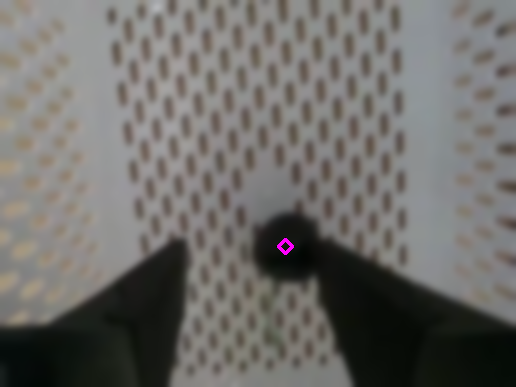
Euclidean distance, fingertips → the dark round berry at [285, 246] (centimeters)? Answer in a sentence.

From the fingertips, the distance to the dark round berry at [285, 246] comes to 1.1 cm.

